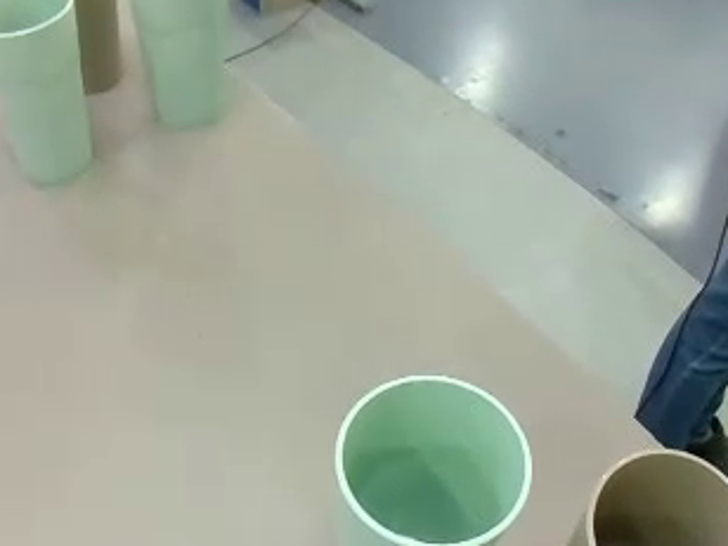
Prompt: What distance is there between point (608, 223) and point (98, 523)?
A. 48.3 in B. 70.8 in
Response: B. 70.8 in

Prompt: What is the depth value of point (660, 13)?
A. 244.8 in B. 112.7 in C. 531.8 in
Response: B. 112.7 in

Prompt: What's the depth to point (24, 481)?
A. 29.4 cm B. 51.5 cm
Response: B. 51.5 cm

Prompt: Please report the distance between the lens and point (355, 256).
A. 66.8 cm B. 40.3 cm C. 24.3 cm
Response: A. 66.8 cm

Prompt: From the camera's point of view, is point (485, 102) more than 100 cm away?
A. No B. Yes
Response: B. Yes

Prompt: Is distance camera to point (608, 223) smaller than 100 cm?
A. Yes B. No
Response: B. No

